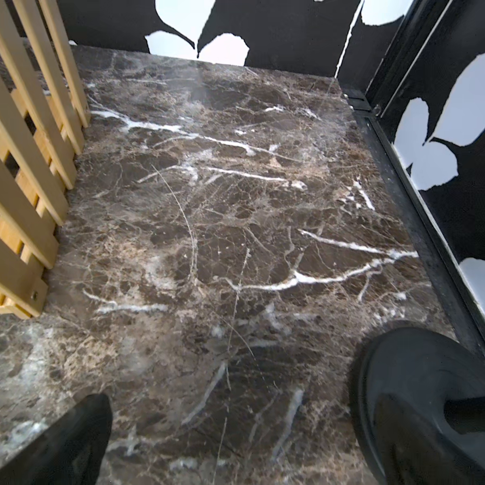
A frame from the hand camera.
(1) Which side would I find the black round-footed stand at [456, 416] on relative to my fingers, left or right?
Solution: Right
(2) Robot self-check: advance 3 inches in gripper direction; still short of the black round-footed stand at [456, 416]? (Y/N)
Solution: N
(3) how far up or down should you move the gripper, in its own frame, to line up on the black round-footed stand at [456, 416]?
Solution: 2.6 inches down
